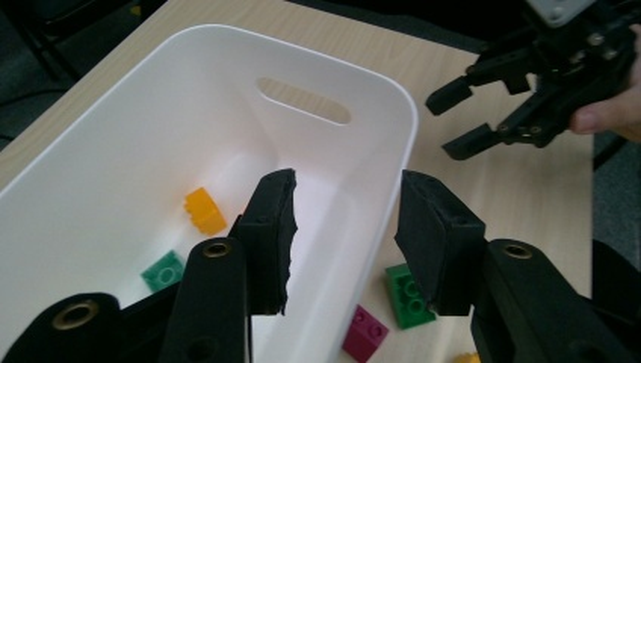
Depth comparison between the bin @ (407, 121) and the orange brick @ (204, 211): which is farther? The orange brick.
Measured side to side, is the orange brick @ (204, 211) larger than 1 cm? Yes.
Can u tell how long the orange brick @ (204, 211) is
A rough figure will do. About 4 cm.
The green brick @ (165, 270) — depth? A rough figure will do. About 27 cm.
